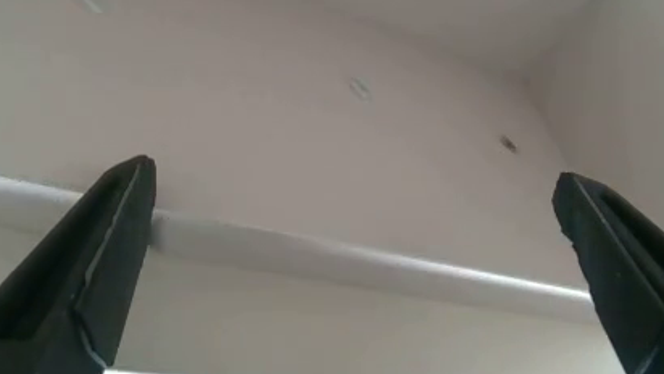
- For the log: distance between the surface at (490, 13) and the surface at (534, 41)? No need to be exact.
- 1 in.
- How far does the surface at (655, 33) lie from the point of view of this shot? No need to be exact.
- 8 in.
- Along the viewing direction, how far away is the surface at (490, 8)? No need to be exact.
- 10 in.
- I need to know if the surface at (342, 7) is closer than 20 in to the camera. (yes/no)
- Yes.
